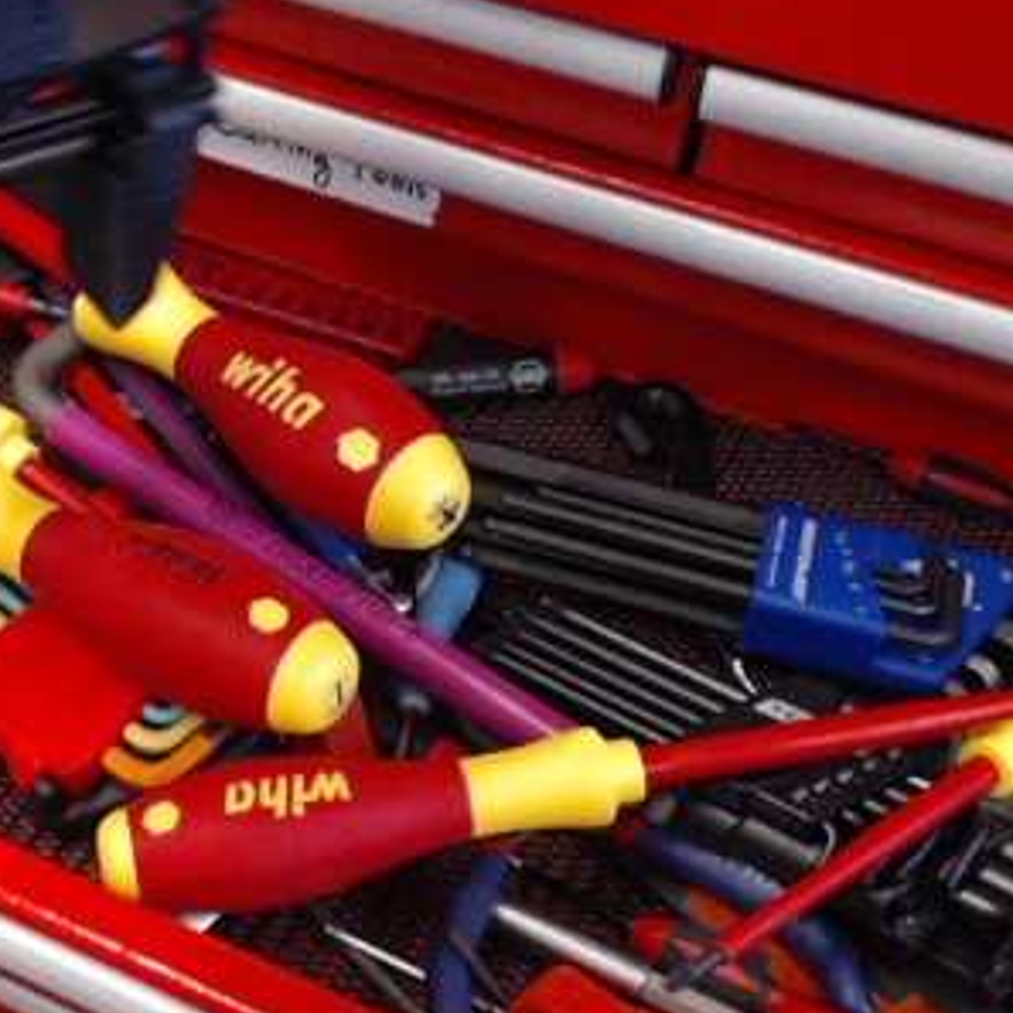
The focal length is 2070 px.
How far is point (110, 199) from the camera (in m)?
0.41
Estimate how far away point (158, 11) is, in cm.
38.5
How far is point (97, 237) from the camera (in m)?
0.43
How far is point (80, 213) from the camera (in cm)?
43.0
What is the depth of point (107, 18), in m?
0.38
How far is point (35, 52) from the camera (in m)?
0.37
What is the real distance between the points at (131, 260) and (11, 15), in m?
0.07
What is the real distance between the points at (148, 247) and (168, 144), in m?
0.03
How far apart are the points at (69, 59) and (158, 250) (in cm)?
5.2
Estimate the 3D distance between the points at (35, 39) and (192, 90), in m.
0.04
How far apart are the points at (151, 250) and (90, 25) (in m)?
0.05
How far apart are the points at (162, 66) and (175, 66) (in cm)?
0.3
